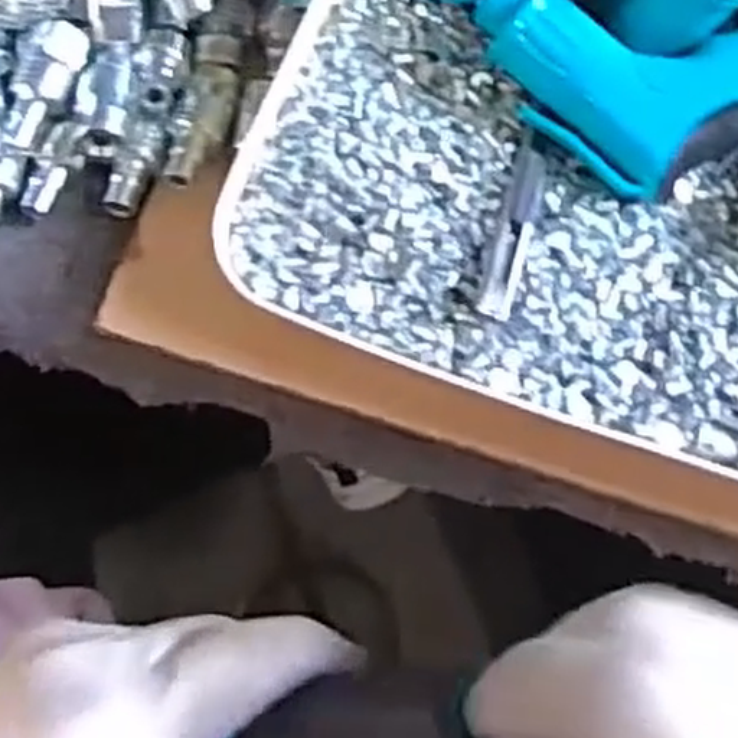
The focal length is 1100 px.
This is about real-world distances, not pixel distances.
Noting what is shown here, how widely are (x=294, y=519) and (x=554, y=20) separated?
655 millimetres

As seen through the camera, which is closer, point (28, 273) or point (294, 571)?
point (28, 273)

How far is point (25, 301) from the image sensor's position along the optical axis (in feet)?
1.342

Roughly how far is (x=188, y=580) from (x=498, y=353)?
2.085ft

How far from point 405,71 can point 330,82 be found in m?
0.028

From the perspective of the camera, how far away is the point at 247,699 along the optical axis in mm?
291

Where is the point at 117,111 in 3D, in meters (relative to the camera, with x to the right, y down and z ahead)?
(-0.093, -0.095, 0.395)

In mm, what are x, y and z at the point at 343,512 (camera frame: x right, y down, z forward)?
(-22, 119, 946)

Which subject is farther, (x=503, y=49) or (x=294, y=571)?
(x=294, y=571)

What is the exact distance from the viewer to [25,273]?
0.409 m

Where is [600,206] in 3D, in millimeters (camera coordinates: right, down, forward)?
(79, -56, 374)

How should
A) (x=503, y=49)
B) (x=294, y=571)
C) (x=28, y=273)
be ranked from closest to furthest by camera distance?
(x=503, y=49), (x=28, y=273), (x=294, y=571)

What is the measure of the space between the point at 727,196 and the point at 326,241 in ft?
0.468

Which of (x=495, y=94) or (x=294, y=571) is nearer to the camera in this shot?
(x=495, y=94)

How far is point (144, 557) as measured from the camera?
0.927 metres

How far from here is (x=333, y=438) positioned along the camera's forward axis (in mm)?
411

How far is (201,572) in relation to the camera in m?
0.940

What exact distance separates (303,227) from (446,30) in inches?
3.72

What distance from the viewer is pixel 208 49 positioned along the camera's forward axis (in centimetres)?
42.5

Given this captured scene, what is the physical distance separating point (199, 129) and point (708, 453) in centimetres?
21.8

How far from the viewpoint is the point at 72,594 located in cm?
57.2

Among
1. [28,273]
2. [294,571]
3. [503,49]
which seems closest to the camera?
[503,49]

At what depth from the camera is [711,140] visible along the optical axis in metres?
0.356
